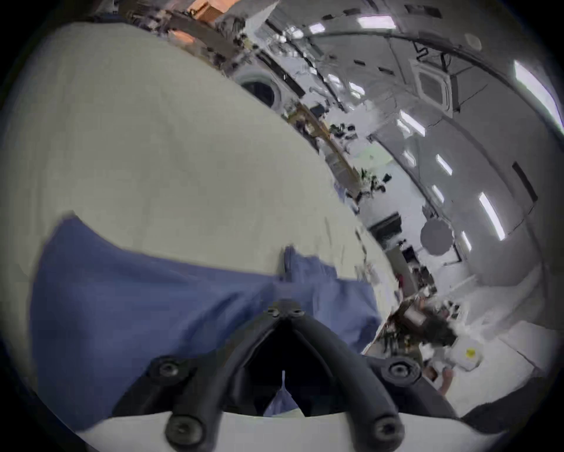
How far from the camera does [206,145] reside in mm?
224

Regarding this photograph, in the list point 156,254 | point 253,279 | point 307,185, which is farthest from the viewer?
point 307,185

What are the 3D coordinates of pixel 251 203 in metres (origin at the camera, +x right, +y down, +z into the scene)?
(-0.046, -0.035, 0.247)

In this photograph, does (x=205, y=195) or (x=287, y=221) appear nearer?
(x=205, y=195)

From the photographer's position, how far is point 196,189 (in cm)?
17.5

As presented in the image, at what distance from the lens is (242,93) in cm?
59.3

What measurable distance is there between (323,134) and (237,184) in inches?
67.18

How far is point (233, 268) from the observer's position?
0.547 ft

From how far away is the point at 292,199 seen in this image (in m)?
0.372

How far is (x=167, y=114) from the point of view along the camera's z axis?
17.9 centimetres

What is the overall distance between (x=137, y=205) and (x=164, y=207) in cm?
2.7

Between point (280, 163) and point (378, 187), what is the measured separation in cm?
415.8

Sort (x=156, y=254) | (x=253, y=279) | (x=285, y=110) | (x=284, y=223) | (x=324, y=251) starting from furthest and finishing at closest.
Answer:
(x=285, y=110) > (x=324, y=251) > (x=284, y=223) > (x=253, y=279) > (x=156, y=254)

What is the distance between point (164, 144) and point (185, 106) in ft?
0.452

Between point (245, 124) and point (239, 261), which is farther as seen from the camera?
point (245, 124)

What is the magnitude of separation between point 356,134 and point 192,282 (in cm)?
776.2

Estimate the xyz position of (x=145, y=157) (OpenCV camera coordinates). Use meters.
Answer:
(-0.147, -0.075, 0.131)

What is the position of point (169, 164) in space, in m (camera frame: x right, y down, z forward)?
(-0.129, -0.072, 0.156)

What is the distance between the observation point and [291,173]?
1.510 ft

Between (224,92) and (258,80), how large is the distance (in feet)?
3.135

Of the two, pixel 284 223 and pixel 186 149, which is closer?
pixel 186 149

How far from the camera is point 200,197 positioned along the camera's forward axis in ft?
0.573

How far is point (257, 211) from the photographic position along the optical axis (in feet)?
0.819
